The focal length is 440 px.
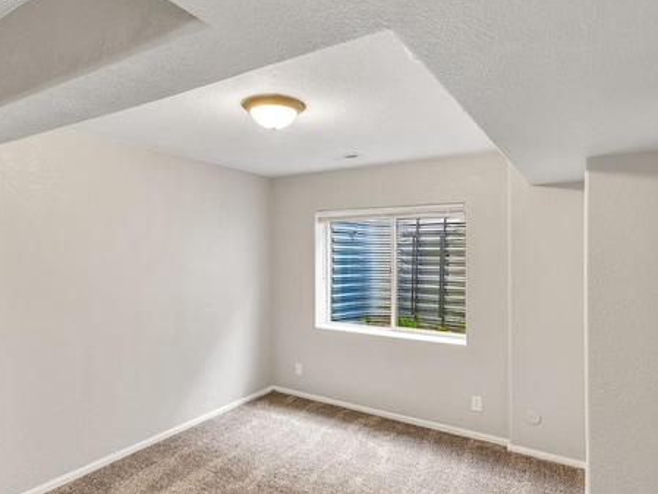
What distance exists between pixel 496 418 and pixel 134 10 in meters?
3.61

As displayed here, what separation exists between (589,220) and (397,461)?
2.11m

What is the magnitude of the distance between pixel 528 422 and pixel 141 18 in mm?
3529

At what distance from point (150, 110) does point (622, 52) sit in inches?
89.5

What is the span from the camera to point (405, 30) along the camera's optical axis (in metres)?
0.97

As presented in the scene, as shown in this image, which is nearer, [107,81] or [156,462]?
[107,81]

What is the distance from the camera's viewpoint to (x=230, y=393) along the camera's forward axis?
416 cm

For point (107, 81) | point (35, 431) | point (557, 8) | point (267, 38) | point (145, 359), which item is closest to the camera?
point (557, 8)

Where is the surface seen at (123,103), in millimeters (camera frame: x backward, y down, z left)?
(-1517, -495, 712)

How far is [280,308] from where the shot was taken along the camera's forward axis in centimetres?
471

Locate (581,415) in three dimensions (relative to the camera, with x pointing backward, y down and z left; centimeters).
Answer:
(-311, 121, -180)

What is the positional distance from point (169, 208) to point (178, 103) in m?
1.40

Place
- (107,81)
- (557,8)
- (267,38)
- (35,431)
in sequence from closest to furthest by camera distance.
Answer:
(557,8) → (267,38) → (107,81) → (35,431)

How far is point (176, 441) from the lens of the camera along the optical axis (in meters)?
3.42

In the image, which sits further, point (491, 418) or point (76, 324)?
point (491, 418)

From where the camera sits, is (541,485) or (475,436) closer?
(541,485)

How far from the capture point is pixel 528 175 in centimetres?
288

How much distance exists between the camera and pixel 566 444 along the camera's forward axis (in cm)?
317

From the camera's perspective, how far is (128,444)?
3221 millimetres

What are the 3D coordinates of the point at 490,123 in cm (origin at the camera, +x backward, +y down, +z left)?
(-169, -47, -62)

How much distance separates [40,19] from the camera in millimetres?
1396

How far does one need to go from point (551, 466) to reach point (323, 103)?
2963 mm

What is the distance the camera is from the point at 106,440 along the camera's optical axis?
10.1 feet
